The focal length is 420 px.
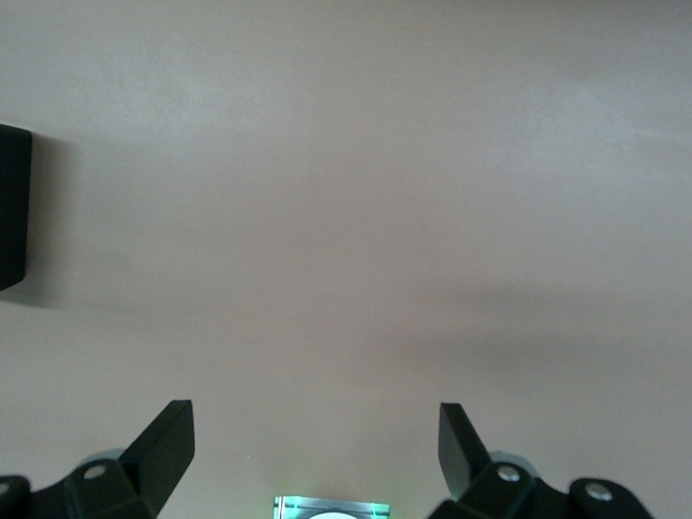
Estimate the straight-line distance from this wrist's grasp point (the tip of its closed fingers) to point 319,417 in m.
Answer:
0.527

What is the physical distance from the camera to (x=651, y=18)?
0.543 metres

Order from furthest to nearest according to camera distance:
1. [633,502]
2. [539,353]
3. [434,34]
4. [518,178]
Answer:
[539,353]
[518,178]
[434,34]
[633,502]

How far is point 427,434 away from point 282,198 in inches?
16.86

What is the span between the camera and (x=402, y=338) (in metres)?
0.630

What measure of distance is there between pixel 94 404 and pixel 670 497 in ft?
3.079

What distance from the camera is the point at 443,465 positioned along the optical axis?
0.513ft

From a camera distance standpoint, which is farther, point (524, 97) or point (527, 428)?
point (527, 428)

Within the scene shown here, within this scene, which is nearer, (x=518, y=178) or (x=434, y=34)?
(x=434, y=34)

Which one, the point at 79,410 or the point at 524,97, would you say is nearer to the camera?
the point at 524,97

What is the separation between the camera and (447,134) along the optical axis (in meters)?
0.573

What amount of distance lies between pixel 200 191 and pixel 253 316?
0.641 feet

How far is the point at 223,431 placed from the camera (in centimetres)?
66.2

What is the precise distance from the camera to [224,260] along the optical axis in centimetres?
60.9

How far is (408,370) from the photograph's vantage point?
0.639 metres

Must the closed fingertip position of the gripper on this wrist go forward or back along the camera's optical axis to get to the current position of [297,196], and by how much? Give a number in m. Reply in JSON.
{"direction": "forward", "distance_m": 0.427}

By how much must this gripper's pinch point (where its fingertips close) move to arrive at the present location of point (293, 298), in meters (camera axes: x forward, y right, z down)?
(0.456, -0.071, -0.004)

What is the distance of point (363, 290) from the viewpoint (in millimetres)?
616

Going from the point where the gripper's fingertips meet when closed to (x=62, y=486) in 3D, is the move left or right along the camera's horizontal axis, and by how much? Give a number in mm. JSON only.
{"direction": "left", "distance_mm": 64}

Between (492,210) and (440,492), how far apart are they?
0.461 metres

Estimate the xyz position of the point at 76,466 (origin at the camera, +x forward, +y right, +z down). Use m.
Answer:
(0.676, -0.444, 0.335)

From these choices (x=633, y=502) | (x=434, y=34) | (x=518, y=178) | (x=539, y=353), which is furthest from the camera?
(x=539, y=353)

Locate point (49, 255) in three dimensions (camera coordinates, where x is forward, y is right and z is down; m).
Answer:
(0.610, -0.441, -0.008)

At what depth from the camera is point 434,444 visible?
26.09 inches

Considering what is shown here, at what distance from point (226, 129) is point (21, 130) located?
0.271 metres

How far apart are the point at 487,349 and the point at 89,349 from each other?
0.609 metres

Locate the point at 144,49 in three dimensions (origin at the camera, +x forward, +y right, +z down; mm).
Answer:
(555, -274, -284)
